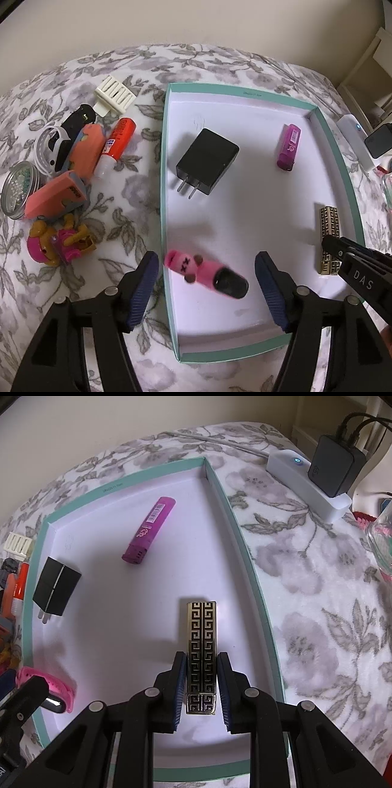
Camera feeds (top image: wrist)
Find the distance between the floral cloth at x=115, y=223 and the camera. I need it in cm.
approximately 16.8cm
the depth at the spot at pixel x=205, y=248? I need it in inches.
approximately 6.5in
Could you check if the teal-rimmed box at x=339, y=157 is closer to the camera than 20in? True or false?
true
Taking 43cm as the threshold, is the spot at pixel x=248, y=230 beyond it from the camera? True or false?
false
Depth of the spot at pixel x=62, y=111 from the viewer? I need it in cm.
approximately 21.6cm
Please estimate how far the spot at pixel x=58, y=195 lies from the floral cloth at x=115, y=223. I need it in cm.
approximately 6.6cm
